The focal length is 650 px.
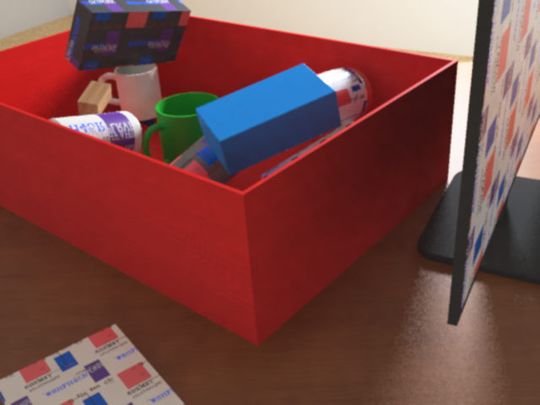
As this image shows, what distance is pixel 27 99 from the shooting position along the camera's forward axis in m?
1.021

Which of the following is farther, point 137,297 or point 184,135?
point 184,135

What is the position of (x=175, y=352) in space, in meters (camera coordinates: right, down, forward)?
(-0.093, 0.146, 0.630)

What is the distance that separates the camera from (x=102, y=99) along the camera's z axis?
893mm

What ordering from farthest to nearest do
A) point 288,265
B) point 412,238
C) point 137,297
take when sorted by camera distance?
1. point 412,238
2. point 137,297
3. point 288,265

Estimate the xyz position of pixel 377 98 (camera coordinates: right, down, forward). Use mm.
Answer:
(150, -145, 898)

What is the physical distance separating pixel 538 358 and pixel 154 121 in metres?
0.719

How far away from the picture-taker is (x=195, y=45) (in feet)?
3.589

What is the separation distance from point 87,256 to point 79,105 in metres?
0.224

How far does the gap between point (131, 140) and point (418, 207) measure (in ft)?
1.281

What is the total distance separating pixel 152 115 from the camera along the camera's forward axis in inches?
40.84

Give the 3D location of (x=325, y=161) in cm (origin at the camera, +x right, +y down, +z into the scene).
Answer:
(5.4, -4.0, 62.9)

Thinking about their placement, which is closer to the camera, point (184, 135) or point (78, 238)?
point (78, 238)

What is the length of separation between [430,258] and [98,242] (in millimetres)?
385

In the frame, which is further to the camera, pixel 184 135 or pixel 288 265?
pixel 184 135

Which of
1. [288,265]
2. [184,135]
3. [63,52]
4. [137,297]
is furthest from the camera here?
[63,52]

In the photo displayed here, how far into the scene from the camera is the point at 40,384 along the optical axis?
58.7 cm

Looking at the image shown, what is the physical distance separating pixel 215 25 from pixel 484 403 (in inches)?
28.51

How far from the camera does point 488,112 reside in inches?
18.42

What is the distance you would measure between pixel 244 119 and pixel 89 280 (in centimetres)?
25.9

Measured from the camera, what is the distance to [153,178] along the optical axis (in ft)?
2.042

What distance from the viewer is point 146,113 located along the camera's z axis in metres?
1.031

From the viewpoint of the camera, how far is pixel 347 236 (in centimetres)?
70.8
